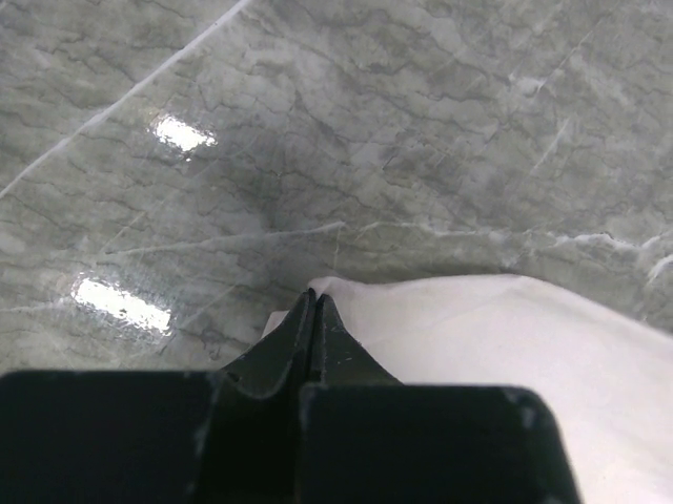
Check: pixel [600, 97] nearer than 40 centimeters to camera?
Yes.
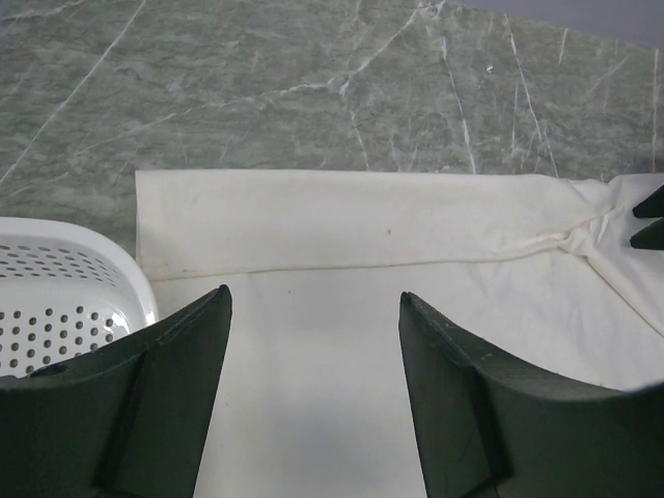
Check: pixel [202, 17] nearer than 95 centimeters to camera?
Yes.
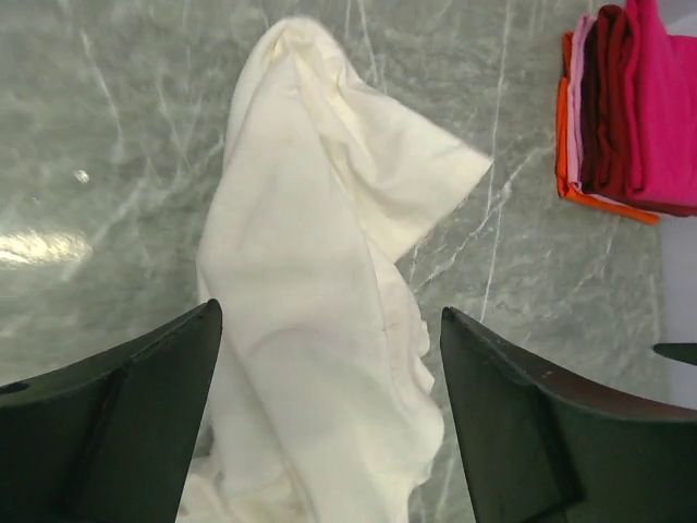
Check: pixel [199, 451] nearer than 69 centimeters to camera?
Yes.
